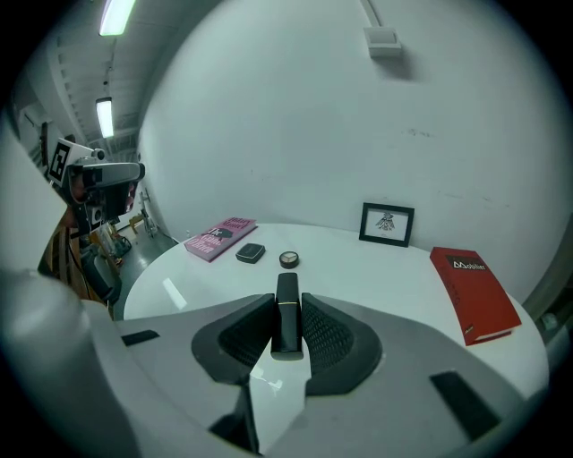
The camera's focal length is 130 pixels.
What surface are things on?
A white rounded table
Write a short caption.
A gripper holds a slim black object over a white table with books, a framed picture and small dark items.
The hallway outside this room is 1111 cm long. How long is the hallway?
The hallway is 1111 cm long.
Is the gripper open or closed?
Closed around something
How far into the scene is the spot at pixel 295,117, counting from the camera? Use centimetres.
36.6 cm
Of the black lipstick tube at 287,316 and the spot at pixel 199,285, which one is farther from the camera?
the spot at pixel 199,285
